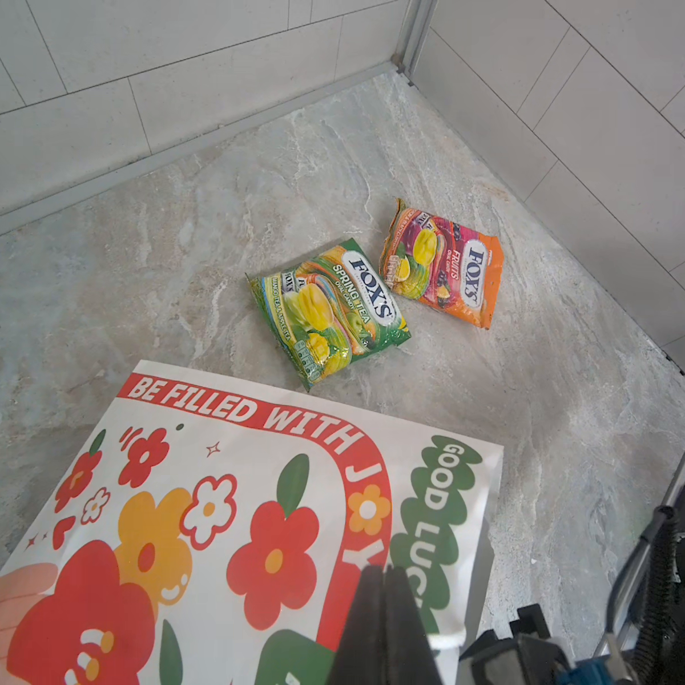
If the robot picked up the green-yellow pouch at pixel [331, 310], which horizontal direction would it need to carry it to reach the orange-pink pouch at pixel [443, 261]?
Right
Is the width of the orange-pink pouch at pixel [443, 261] too great for fingers that open to 80 millimetres? Answer yes or no.
Yes
